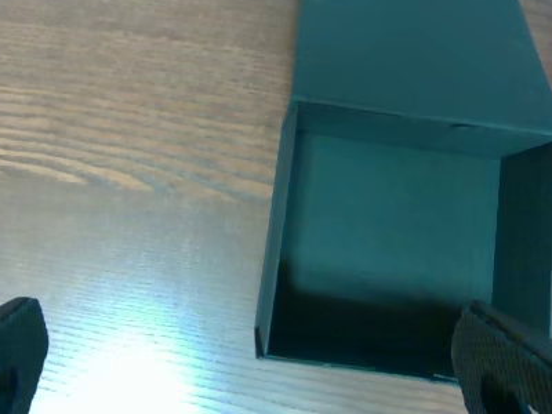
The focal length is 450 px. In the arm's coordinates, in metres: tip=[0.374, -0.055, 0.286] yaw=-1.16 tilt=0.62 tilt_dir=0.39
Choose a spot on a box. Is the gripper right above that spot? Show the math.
Box: pixel (413, 228)
Where the gripper would land: (239, 261)
Offset right in the image ≈ 0.150 m
Offset up in the image ≈ 0.029 m
Image right, in the arm's axes = (cos(yaw), sin(yaw)) = (cos(-1.16), sin(-1.16)) = (0.399, -0.917)
Image up, in the arm's axes = (-sin(yaw), cos(yaw)) = (0.917, 0.399)
Move = offset right × image right + offset up × image up = 0.150 × (0.399, -0.917) + 0.029 × (0.917, 0.399) = (0.086, -0.126) m
Goal = tip + move = (0.374, -0.055) + (0.086, -0.126) = (0.460, -0.181) m
Distance to move = √(0.086² + (-0.126)²) = 0.153 m
Lined up (within 0.02 m)? 0.153 ≥ 0.02, so no
